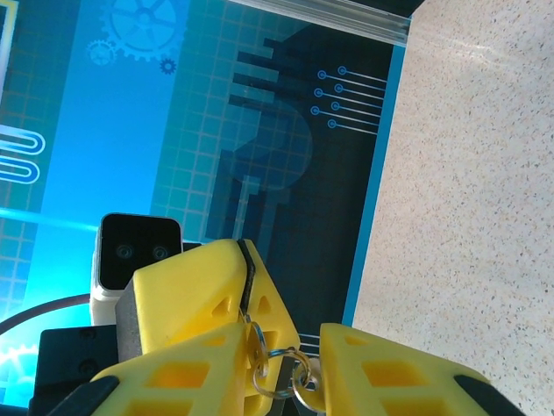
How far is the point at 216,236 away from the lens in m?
0.665

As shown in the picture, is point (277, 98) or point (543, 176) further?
point (277, 98)

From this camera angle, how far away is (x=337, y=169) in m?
0.692

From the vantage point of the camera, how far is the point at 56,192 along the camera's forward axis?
2.049 ft

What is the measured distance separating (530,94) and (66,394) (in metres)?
0.410

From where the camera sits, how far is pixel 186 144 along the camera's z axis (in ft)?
2.151

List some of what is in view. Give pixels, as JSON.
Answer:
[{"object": "key ring", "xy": [279, 371]}, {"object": "dark key", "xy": [317, 395]}]

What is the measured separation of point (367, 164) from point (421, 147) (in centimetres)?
20.3

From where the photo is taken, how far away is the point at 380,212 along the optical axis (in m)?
0.591

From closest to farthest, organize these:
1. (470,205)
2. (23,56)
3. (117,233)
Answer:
1. (117,233)
2. (470,205)
3. (23,56)

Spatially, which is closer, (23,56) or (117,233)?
(117,233)

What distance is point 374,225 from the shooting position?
0.606 meters

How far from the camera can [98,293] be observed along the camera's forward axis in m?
0.165

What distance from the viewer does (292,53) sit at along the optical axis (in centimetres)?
67.6

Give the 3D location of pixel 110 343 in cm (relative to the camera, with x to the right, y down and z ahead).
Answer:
(-7.0, 5.7, 14.3)

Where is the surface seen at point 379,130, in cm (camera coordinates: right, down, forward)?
(20.6, -15.6, 69.3)

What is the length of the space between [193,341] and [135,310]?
0.106ft

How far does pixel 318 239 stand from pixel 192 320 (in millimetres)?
609
